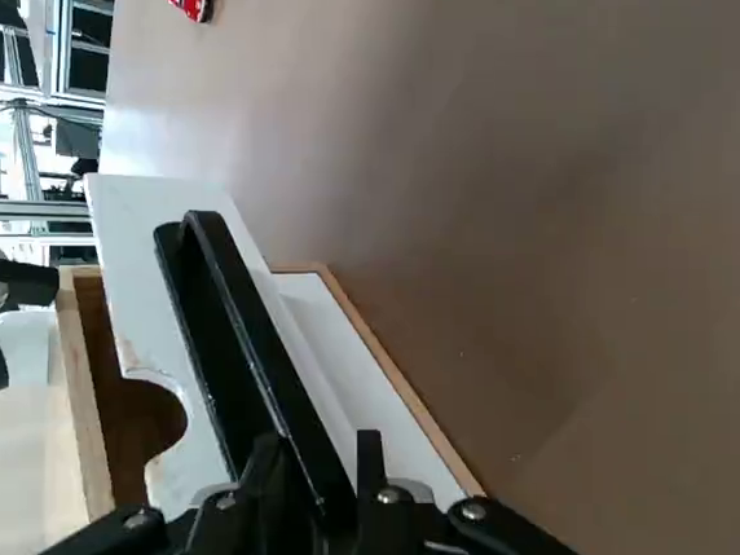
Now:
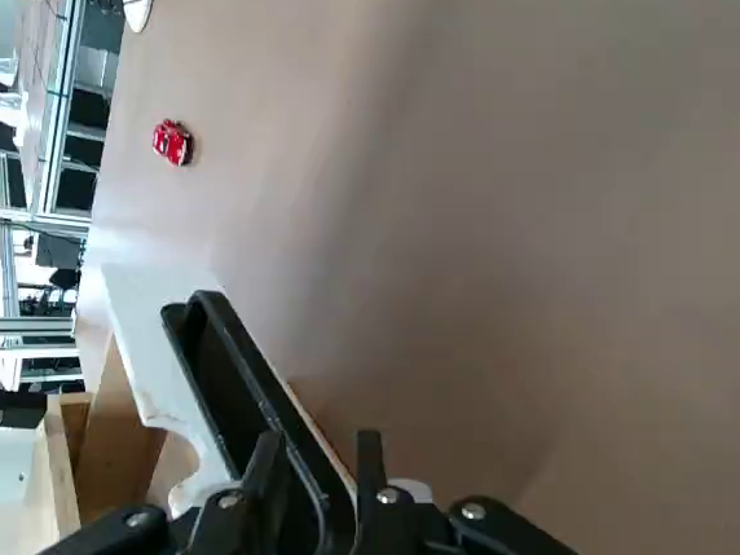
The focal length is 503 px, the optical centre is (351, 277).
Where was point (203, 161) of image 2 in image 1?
[226, 15]
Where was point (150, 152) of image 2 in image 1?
[165, 6]
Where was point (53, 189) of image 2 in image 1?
[65, 66]
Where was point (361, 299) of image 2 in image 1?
[418, 170]
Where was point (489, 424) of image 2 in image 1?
[579, 319]
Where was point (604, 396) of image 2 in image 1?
out of view
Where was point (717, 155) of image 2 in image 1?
out of view
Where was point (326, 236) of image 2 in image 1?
[376, 95]
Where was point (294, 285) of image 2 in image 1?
[334, 157]
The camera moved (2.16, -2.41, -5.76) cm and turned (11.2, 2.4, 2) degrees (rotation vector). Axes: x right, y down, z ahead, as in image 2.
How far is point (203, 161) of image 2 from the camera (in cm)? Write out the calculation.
Same point in image 1: (226, 15)
Lens distortion: small
With the camera's turn undone = (226, 15) rotated by (-11.2, -2.4, -2) degrees = (207, 132)
Shift in y = 132 − 161 = -29 px
Pixels from centre = 132 − 277 = -145 px
Depth = (focal length × move down − pixels from centre × move ahead) ÷ shift = (503 × (-2.41) − (-145) × (-5.76)) ÷ (-29) = (-1212.23 − 835.2) ÷ (-29) = -2047.43 ÷ (-29) = 70.6 cm
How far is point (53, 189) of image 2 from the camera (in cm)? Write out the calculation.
Same point in image 1: (65, 66)
Lens distortion: small
With the camera's turn undone = (65, 66) rotated by (-11.2, -2.4, -2) degrees = (49, 180)
Shift in y = 180 − 189 = -9 px, too small to triangulate
Depth by eye ≈ 180.0 cm
